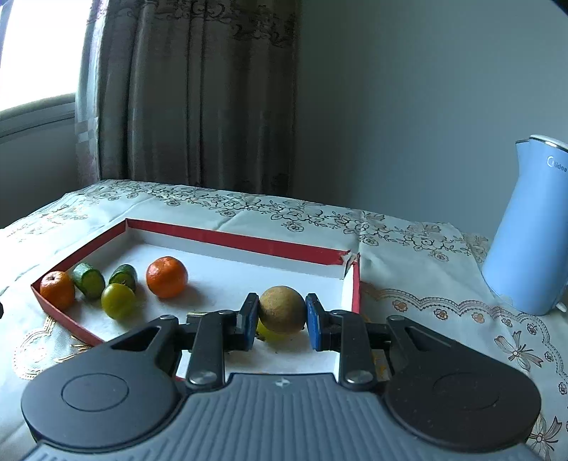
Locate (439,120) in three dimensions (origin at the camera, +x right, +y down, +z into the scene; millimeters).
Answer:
(585, -430, 790)

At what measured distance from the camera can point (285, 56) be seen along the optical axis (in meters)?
1.012

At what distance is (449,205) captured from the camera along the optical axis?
871 millimetres

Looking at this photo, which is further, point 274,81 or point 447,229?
point 274,81

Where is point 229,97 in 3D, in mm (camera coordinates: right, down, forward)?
(-191, -507, 868)

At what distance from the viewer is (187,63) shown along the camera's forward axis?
0.699 meters

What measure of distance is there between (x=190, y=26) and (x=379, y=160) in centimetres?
87.0

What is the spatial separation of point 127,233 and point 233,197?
0.233m

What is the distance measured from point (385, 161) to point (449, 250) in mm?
688

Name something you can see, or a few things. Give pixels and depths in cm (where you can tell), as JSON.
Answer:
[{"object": "yellow-green round fruit", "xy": [118, 300], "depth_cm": 20.3}, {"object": "light blue kettle", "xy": [529, 227]}, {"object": "round brown fruit", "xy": [282, 307], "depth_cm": 12.0}, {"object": "red tray", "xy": [231, 242], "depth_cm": 31.8}]

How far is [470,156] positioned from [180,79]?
1046 millimetres

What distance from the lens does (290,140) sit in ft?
3.922

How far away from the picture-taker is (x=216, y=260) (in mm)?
320

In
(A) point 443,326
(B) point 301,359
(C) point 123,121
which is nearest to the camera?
(B) point 301,359

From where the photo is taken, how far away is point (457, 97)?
0.722m

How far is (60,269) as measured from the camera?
0.746ft

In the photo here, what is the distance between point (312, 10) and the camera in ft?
2.914

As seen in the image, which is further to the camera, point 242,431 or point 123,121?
point 123,121
